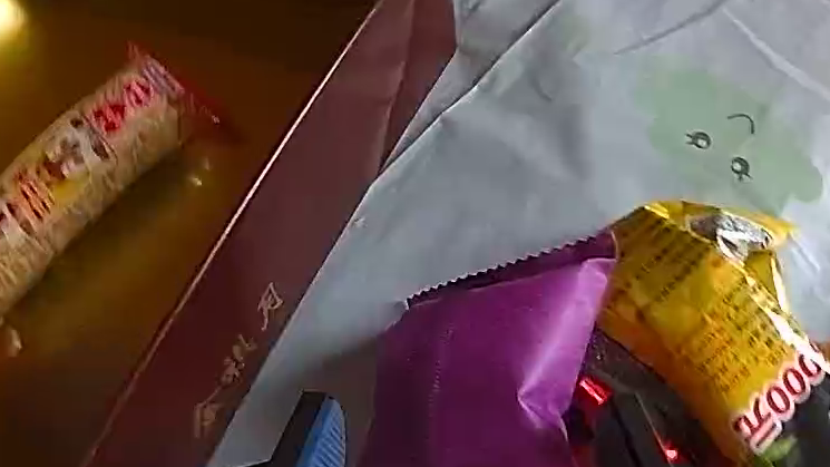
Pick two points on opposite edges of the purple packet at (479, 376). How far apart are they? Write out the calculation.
Real size ≈ 4.1 cm
Edges: (378, 365), (574, 388)
Apparent size = √((574 - 378)² + (388 - 365)²) = 197 px
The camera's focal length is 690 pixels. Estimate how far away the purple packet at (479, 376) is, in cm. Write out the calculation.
Depth = focal length × real size / apparent size = 690 × 4.1 / 197 = 14.4 cm
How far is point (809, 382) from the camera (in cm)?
13.8
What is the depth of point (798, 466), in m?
0.130
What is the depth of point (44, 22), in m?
0.250
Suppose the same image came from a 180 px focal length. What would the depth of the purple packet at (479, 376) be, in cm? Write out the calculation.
Depth = focal length × real size / apparent size = 180 × 4.1 / 197 = 3.7 cm
